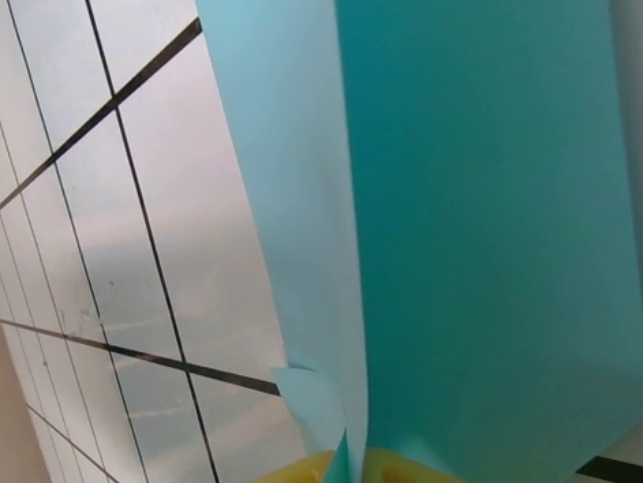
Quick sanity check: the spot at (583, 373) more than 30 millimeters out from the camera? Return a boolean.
True

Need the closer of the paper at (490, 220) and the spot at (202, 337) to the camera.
The paper at (490, 220), I think.

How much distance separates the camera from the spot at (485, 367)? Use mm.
About 90 millimeters from the camera.

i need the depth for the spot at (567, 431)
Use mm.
The depth is 81 millimeters.

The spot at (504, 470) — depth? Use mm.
Approximately 91 millimeters.

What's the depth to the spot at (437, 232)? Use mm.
Approximately 93 millimeters.

